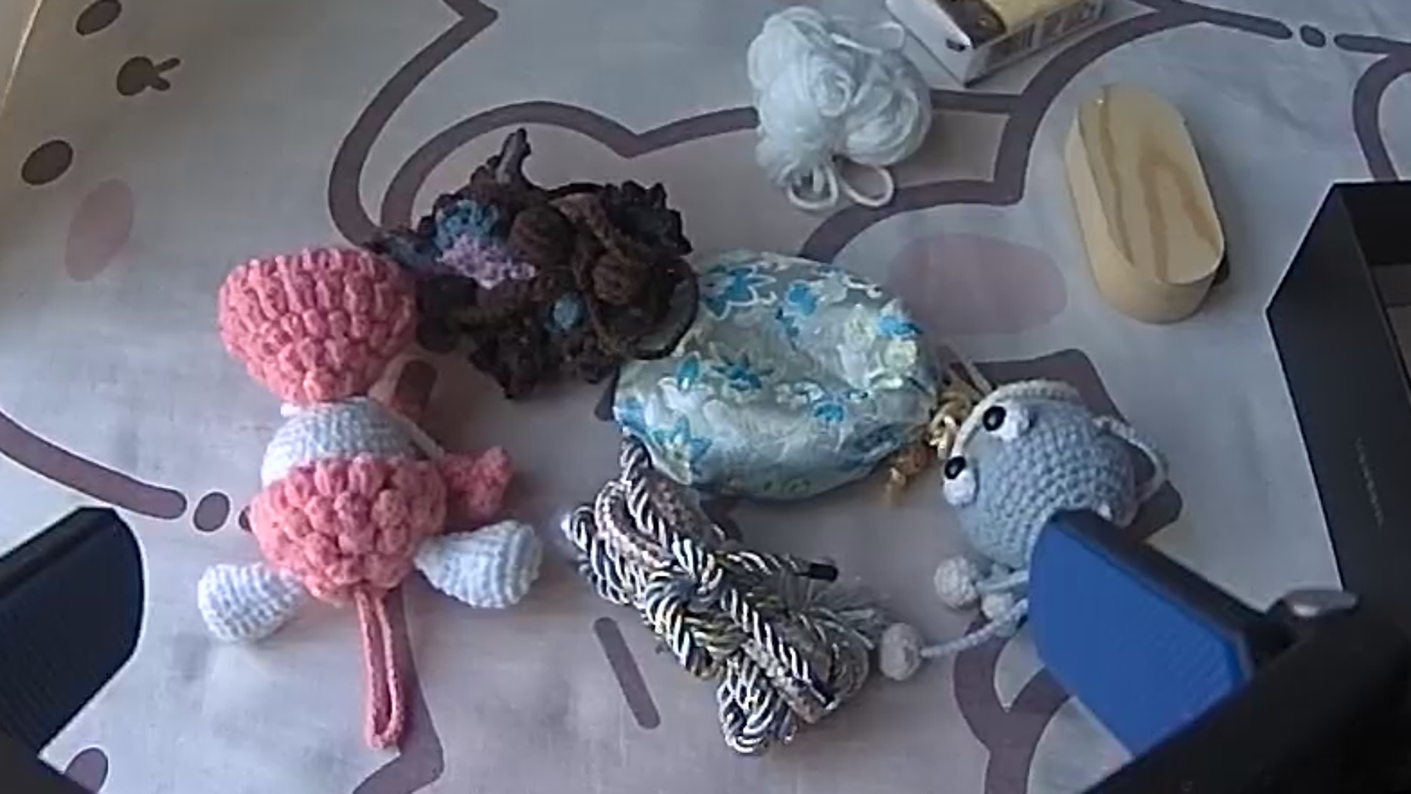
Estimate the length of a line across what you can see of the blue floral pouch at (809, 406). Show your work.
Real span ≈ 7.1 cm
Endpoints: (695, 321), (881, 460)
Span in the image = √((881 - 695)² + (460 - 321)²) = 232 px
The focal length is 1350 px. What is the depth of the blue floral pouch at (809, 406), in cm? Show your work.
Depth = focal length · real span / span in the image = 1350 · 7.1 / 232 = 41.3 cm
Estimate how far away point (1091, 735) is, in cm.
34.5
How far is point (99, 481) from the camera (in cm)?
43.0
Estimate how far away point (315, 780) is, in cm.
35.7
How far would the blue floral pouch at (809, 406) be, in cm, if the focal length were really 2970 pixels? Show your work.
Depth = focal length · real span / span in the image = 2970 · 7.1 / 232 = 90.9 cm
